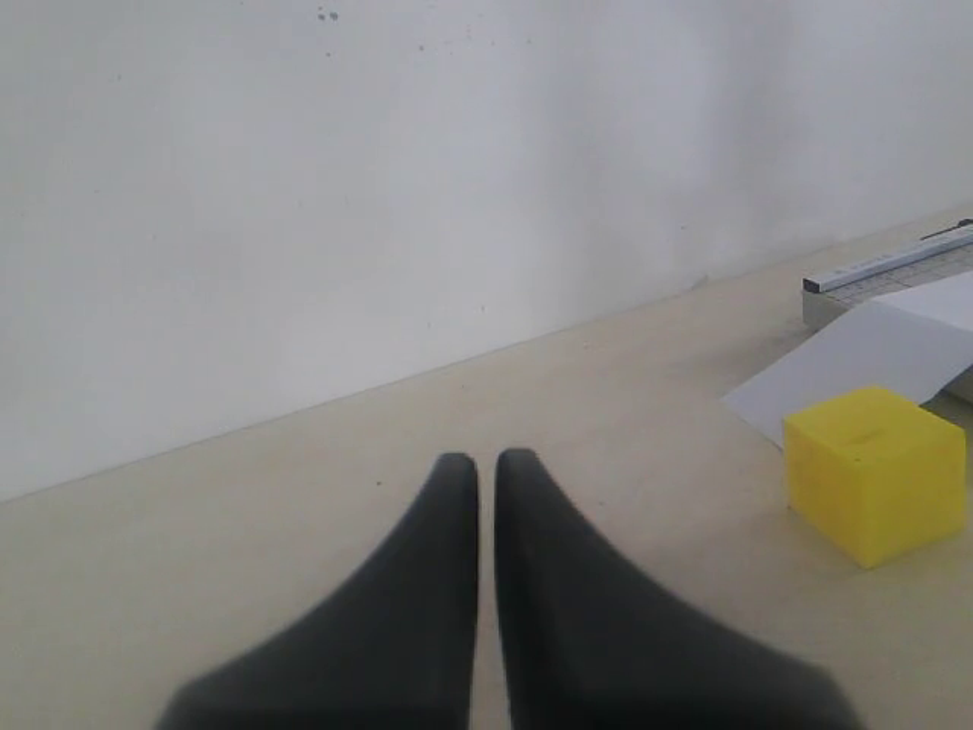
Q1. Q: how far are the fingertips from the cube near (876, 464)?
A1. About 298 millimeters.

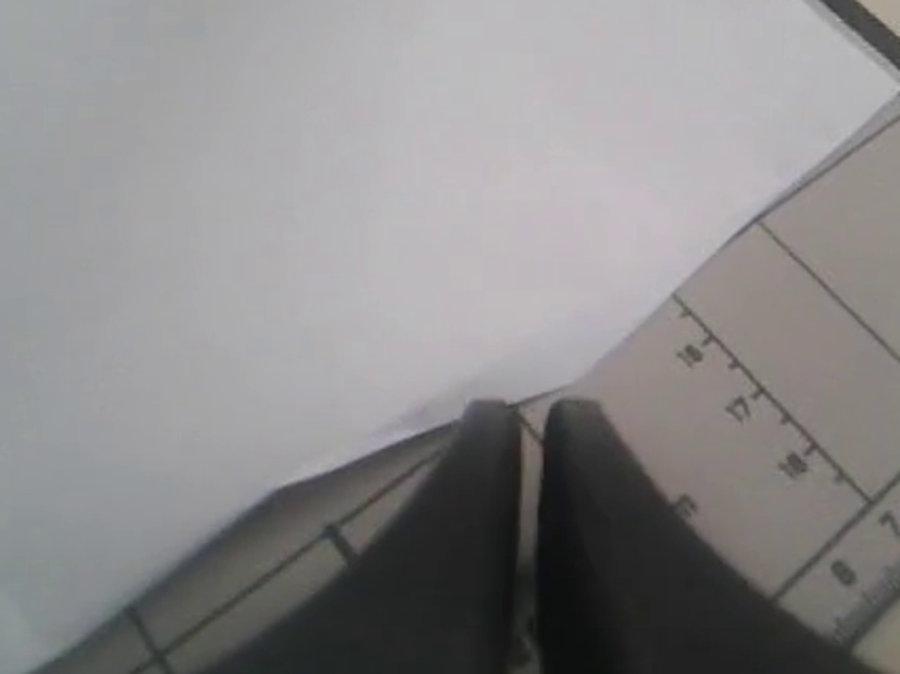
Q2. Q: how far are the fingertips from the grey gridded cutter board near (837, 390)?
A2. About 48 millimeters.

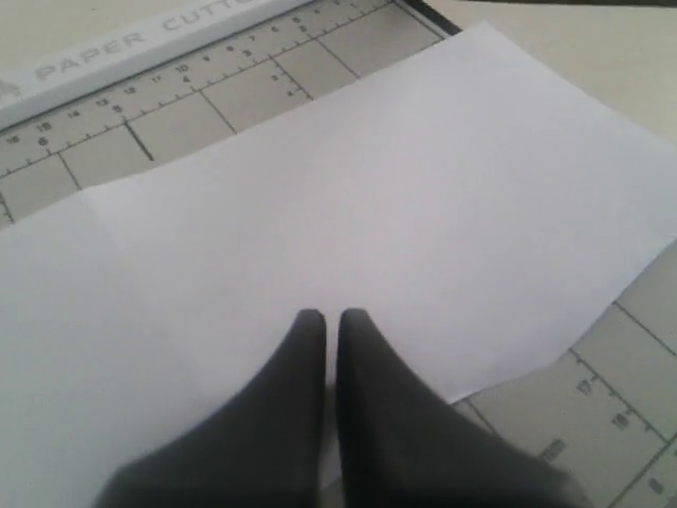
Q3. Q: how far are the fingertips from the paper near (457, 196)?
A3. About 66 millimeters.

